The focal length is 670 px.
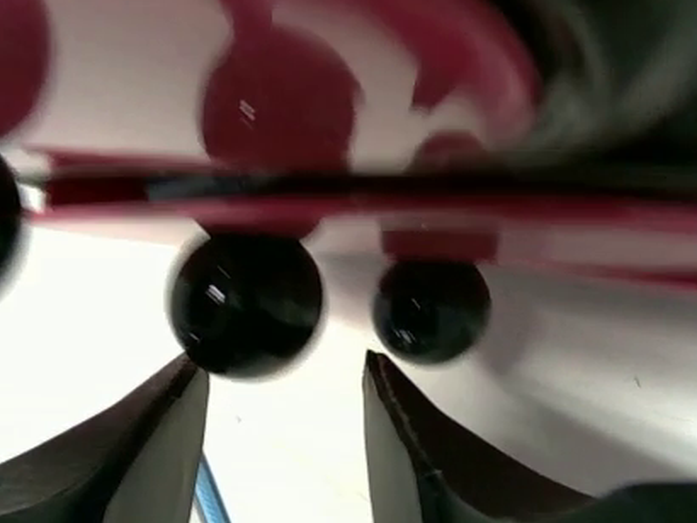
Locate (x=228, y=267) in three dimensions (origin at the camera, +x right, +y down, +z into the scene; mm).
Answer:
(-21, 1, 116)

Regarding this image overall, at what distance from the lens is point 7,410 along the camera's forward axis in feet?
1.605

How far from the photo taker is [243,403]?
0.277m

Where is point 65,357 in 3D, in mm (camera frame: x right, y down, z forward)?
(-184, 62, 420)

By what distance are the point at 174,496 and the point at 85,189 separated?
0.054 meters

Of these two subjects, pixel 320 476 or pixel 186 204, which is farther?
pixel 320 476

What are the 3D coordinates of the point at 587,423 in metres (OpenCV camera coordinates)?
(0.061, 0.042, 0.172)

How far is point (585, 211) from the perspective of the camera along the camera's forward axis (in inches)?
3.12

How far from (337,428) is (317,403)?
0.014 meters

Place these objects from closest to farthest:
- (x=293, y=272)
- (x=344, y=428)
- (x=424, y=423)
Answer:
(x=424, y=423), (x=293, y=272), (x=344, y=428)

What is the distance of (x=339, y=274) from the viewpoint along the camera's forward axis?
24.4cm

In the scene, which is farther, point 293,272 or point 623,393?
point 623,393

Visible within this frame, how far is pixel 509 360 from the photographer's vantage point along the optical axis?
0.191m

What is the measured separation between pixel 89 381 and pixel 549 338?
300mm

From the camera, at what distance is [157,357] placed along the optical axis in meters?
0.334

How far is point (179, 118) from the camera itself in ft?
0.240

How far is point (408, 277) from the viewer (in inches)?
6.41

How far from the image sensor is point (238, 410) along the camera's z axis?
0.914 ft

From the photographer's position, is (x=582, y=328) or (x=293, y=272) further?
(x=582, y=328)

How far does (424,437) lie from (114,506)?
0.141 feet

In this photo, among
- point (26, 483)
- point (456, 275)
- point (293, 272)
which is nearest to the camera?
point (26, 483)

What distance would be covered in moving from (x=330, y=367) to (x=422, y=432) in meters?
0.147
